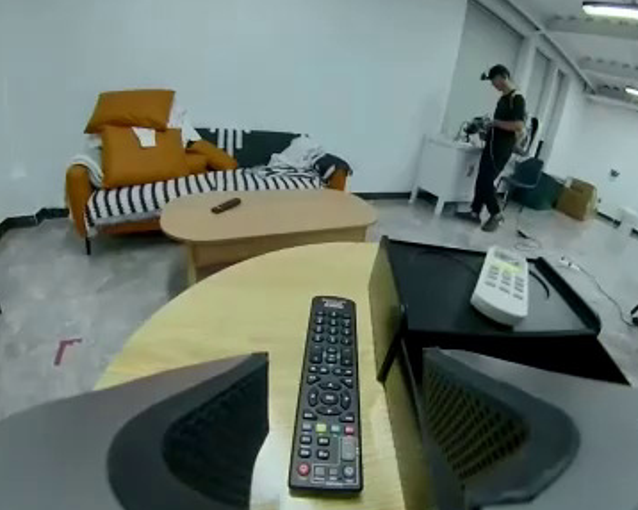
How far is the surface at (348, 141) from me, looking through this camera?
About 2348 mm.

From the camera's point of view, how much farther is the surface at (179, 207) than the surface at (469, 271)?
The surface at (179, 207) is 815 mm farther back.

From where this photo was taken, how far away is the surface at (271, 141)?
Roughly 2002 mm.

